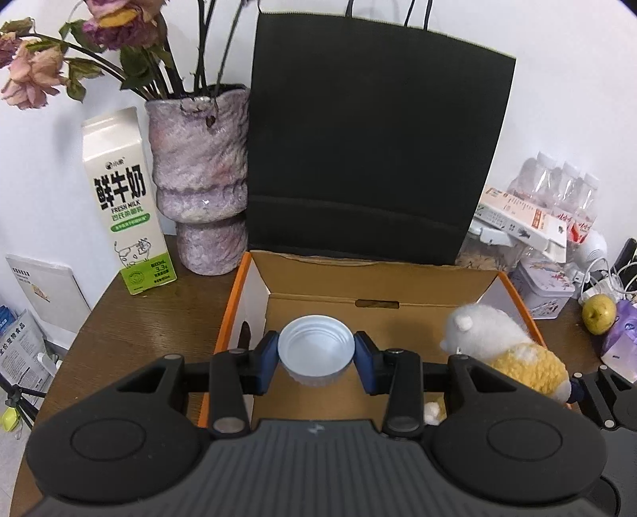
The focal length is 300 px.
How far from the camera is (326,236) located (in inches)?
13.30

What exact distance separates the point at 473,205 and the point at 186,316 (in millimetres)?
358

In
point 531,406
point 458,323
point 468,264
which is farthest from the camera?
point 468,264

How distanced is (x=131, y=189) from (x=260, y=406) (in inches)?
10.51

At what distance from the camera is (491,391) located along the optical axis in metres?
0.07

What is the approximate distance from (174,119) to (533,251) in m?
0.54

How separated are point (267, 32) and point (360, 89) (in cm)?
10.6

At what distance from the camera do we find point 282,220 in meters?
0.33

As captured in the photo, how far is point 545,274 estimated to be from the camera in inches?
14.10

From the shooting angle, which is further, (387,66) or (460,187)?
(460,187)

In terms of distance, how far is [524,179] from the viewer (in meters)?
0.36

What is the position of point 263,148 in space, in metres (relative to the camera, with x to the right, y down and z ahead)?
(-0.055, -0.119, 0.283)

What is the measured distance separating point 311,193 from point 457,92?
0.604ft

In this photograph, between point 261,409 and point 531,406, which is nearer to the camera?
point 531,406

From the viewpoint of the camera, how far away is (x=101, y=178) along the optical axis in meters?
0.25

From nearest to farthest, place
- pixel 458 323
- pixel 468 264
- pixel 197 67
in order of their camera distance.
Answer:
pixel 458 323
pixel 197 67
pixel 468 264

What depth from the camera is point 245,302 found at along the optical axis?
0.29m

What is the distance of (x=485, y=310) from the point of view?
196 mm

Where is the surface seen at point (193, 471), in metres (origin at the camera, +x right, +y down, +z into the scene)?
(-0.023, 0.039, 0.042)

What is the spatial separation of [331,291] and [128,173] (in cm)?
27.7

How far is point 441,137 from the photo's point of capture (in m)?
0.25

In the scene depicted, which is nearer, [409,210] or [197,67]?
[197,67]

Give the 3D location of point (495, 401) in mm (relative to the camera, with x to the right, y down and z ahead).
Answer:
(46, 36, 61)
